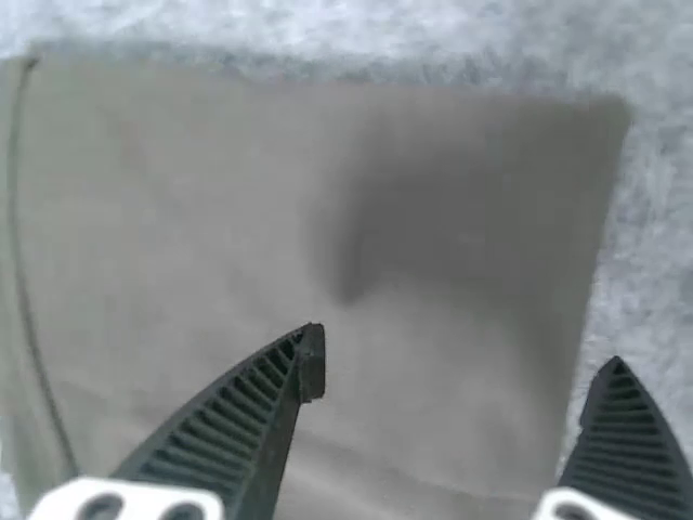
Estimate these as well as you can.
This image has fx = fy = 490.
- What's the distance between point (585, 72) and point (468, 333)?
A. 3.2 inches B. 1.6 inches
- A
- Tell me the distance from the viewpoint to point (287, 186).
A. 11.4 inches B. 6.0 inches C. 3.1 inches
- B
- Judging from the image, how far is point (288, 135) from point (121, 26)?
A. 1.3 inches B. 0.8 inches C. 2.3 inches D. 0.5 inches
- C
- What's the as-the-crow-flies distance from point (180, 193) to point (287, 186)?
A. 0.4 inches B. 0.7 inches C. 1.4 inches D. 0.2 inches
- C
- Report the depth value at point (121, 26).
A. 5.8 inches B. 10.8 inches
- A
- Give me the depth of point (180, 193).
A. 3.0 inches B. 6.2 inches
- B
- Does point (288, 135) lie beyond 10 inches of the camera?
A. No B. Yes
- A
- Where along the depth axis is point (468, 333), counting from the camera?
A. 12.1 inches B. 6.1 inches
- B
